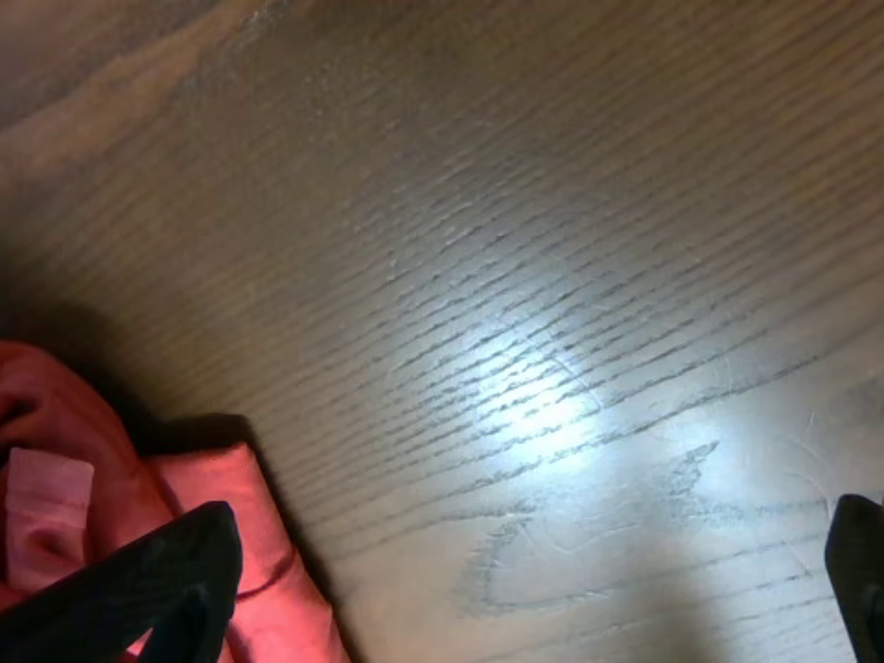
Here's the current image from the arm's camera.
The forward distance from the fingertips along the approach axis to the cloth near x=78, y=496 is 0.08 m.
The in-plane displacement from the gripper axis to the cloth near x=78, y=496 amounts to 0.15 m to the left and 0.06 m down.
